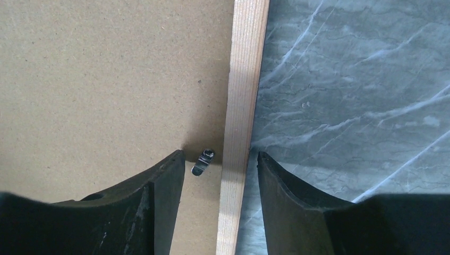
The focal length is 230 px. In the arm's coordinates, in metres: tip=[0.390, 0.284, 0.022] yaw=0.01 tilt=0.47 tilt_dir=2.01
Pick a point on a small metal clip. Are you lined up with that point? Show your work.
Small metal clip: at (207, 156)
Spot straight below the gripper: (221, 152)
Error right in the image ≈ -0.009 m
Error up in the image ≈ -0.003 m
Image right, in the arm's axes = (cos(yaw), sin(yaw)) = (cos(0.01), sin(0.01)) = (1.000, 0.010)
Image up, in the arm's axes = (-sin(yaw), cos(yaw)) = (-0.010, 1.000)
Move = error right × image right + error up × image up = -0.009 × (1.000, 0.010) + (-0.003) × (-0.010, 1.000) = (-0.009, -0.003) m
Target = tip + move = (0.390, 0.284) + (-0.009, -0.003) = (0.381, 0.281) m
Length of the move = √((-0.009)² + (-0.003)²) = 0.009 m
Lined up (within 0.02 m)? 0.009 < 0.02, so yes
